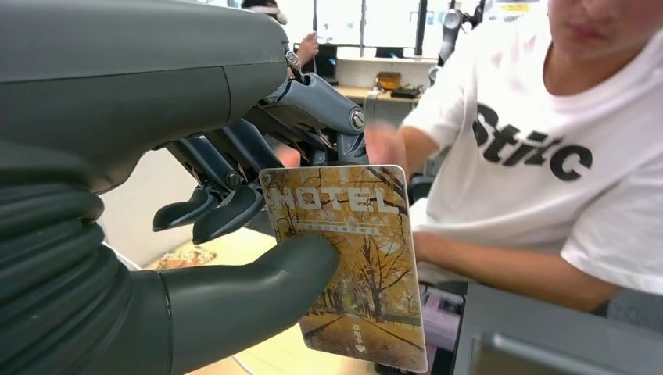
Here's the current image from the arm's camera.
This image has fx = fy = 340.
Of the point at (x=422, y=74) and the point at (x=431, y=329), the lower depth value goes to the point at (x=431, y=329).
In the real scene, the point at (x=422, y=74) and the point at (x=431, y=329) are separated by 2.44 metres, point to point.
